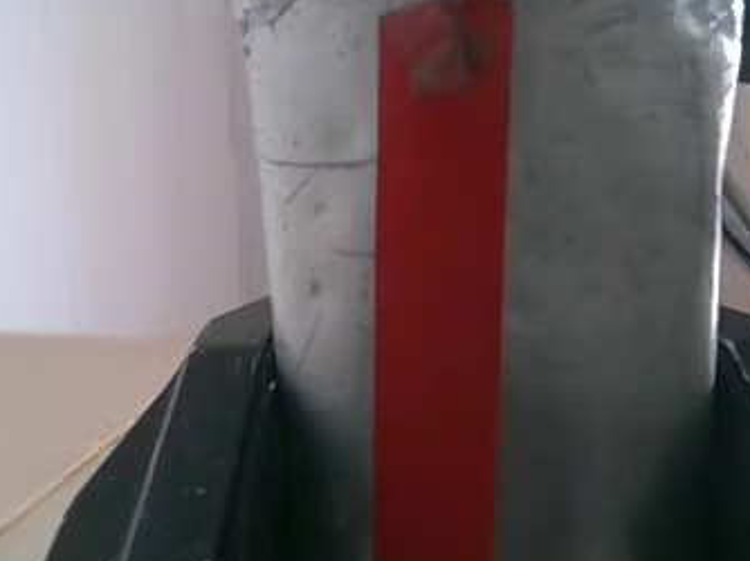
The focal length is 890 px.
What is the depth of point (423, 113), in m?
0.062
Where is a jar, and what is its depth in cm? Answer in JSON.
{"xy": [477, 405], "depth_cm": 6.5}
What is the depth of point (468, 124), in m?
0.061
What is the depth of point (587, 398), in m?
0.066
